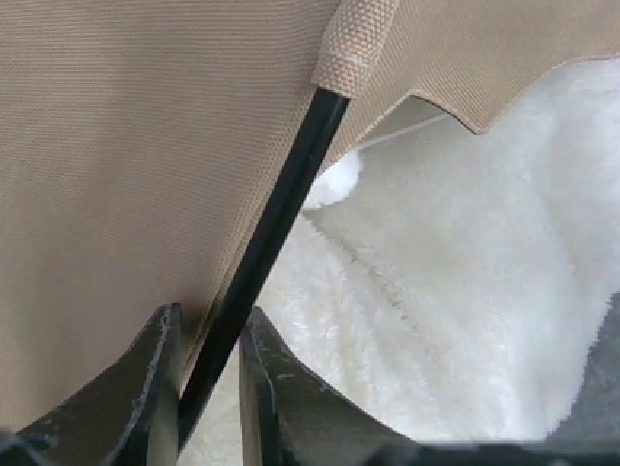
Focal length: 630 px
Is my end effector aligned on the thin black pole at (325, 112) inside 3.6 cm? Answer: no
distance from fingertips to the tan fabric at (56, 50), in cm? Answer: approx. 7.2 cm
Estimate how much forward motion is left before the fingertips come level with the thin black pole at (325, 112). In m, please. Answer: approx. 0.006 m
